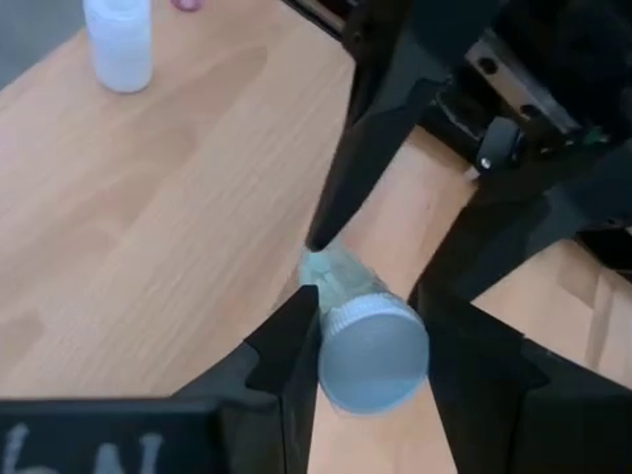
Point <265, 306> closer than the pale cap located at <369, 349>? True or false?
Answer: False.
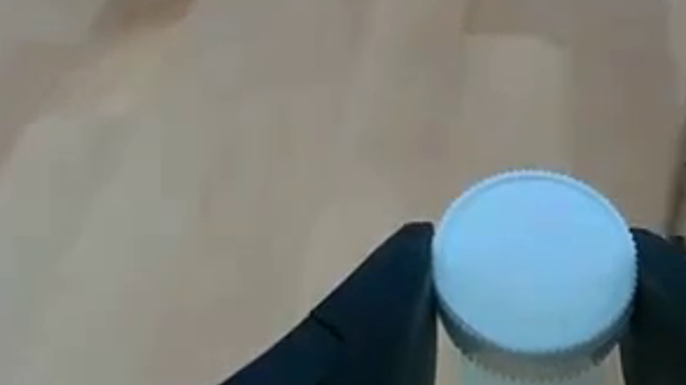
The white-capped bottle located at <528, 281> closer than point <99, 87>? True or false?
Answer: True.
